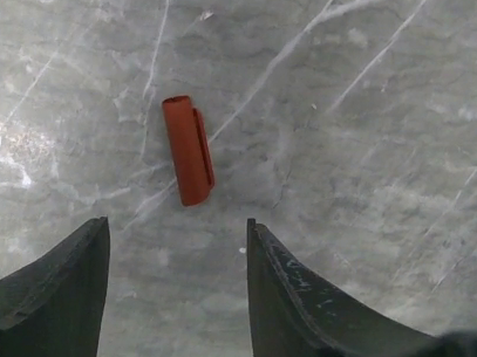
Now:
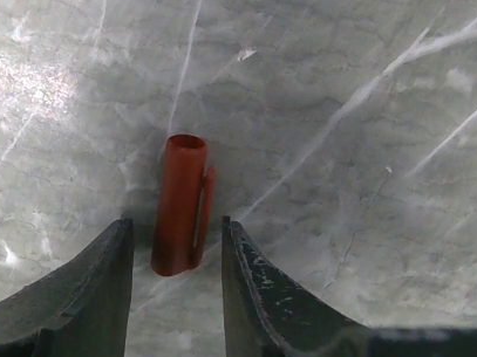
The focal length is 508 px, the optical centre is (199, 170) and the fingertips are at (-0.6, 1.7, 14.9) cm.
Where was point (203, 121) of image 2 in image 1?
[176, 66]
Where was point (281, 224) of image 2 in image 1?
[237, 150]
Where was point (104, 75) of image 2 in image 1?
[105, 29]
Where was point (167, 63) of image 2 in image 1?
[150, 21]
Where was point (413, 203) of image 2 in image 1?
[334, 134]
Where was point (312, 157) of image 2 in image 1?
[257, 95]
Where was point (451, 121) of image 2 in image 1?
[356, 68]
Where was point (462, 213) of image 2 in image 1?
[371, 143]
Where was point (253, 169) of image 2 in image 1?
[214, 104]
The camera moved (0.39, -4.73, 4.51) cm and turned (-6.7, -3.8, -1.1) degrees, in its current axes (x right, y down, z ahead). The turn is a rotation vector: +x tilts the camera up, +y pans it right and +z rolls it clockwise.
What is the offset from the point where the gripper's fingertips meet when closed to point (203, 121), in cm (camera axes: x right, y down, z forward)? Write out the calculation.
In image 1: (176, 66)
Lens distortion: small
Without the rotation = (176, 66) rotated by (6.7, 3.8, 1.1) degrees = (212, 2)
Parallax in y = 2 - 121 = -119 px
Pixels from centre = 2 - 170 = -168 px
Depth = (focal length × move down - pixels from centre × move ahead) / parallax = (508 × (-4.73) - (-168) × 4.51) / (-119) = (-2402.84 - (-757.68)) / (-119) = -1645.16 / (-119) = 13.8 cm
Right of the camera = (x - centre x) × depth / focal length = (203 - 199) × 13.8 / 508 = 0.1 cm
Down from the camera = (y - centre y) × depth / focal length = (121 - 170) × 13.8 / 508 = -1.3 cm
Offset = (right, down, depth) - fingertips = (0.1, -1.3, 13.8) - (-0.6, 1.7, 14.9) = (0.7, -3.0, -1.1) cm
Between the fingers? no
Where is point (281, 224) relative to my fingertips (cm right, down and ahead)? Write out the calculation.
In image 1: (237, 150)
Lens distortion: small
Without the rotation = (237, 150) rotated by (6.7, 3.8, 1.1) degrees = (273, 91)
Parallax in y = 91 - 224 = -133 px
Pixels from centre = 91 - 170 = -79 px
Depth = (focal length × move down - pixels from centre × move ahead) / parallax = (508 × (-4.73) - (-79) × 4.51) / (-133) = (-2402.84 - (-356.29)) / (-133) = -2046.55 / (-133) = 15.4 cm
Right of the camera = (x - centre x) × depth / focal length = (281 - 199) × 15.4 / 508 = 2.5 cm
Down from the camera = (y - centre y) × depth / focal length = (224 - 170) × 15.4 / 508 = 1.6 cm
Offset = (right, down, depth) - fingertips = (2.5, 1.6, 15.4) - (-0.6, 1.7, 14.9) = (3.1, -0.1, 0.5) cm
Between the fingers? maybe
